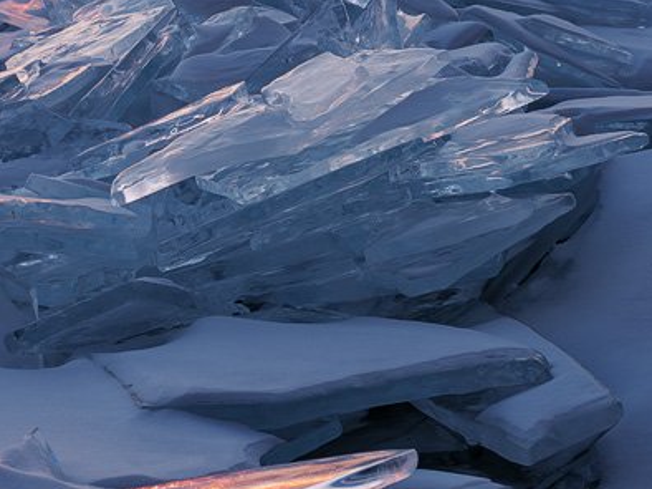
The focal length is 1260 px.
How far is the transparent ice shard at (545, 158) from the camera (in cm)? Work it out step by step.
Endpoints: (422, 186), (645, 135)
True size ~ 38.2 cm
Size in the image = sqrt((645 - 422)**2 + (186 - 135)**2) = 229 px
Distance from the camera = focal length * true size / size in the image = 1260 * 38.2 / 229 = 210.2 cm
